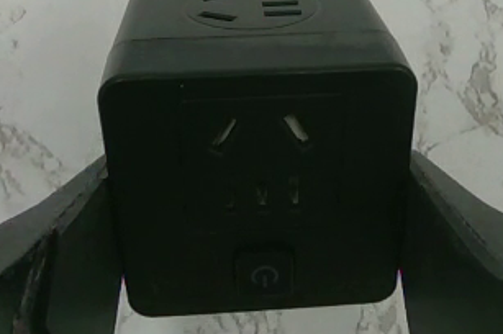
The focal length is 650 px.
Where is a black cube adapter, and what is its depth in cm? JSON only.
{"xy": [256, 95], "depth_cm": 11.6}
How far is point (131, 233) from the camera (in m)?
0.127
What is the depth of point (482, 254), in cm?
9.1
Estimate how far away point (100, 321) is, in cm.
11.9
